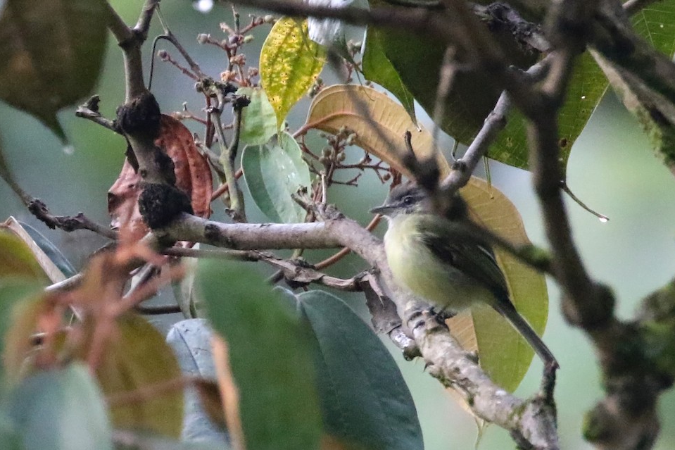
What's the grasp width for the reddish dried leaf at (x=184, y=180)? [centimetres] A rough figure will do.
Answer: 5 cm
distance camera the reddish dried leaf at (x=184, y=180)
[a] 64 cm [b] 38 cm
Answer: [a] 64 cm
